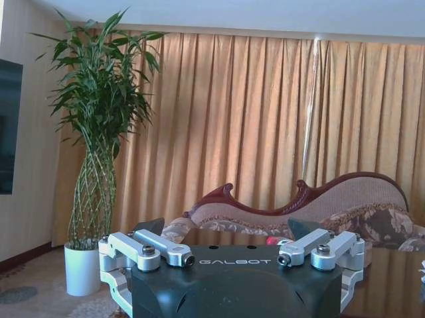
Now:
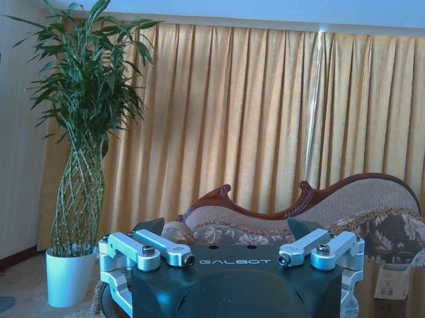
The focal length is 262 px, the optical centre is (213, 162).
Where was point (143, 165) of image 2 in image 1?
[151, 165]
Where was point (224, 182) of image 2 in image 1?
[227, 181]
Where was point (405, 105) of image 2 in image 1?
[396, 108]
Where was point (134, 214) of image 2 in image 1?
[142, 212]
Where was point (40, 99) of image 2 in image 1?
[58, 106]
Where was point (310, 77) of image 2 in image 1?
[307, 82]
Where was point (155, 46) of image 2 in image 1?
[161, 53]
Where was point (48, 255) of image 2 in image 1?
[66, 248]
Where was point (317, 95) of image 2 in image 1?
[313, 99]
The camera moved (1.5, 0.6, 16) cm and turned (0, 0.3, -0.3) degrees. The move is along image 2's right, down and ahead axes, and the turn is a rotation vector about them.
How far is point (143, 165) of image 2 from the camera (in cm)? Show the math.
Same point in image 1: (151, 165)
Lens distortion: small
Corrected for the turn = (151, 165) rotated by (0, -0.3, 0.3) degrees = (150, 165)
Shift in x = 150 − 143 = 7 px, too small to triangulate
Depth by eye ≈ 245.8 cm
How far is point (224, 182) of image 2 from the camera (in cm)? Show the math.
Same point in image 1: (227, 181)
Lens distortion: small
Corrected for the turn = (227, 181) rotated by (0, -0.3, 0.3) degrees = (226, 181)
Shift in x = 226 − 224 = 2 px, too small to triangulate
Depth by eye ≈ 244.2 cm
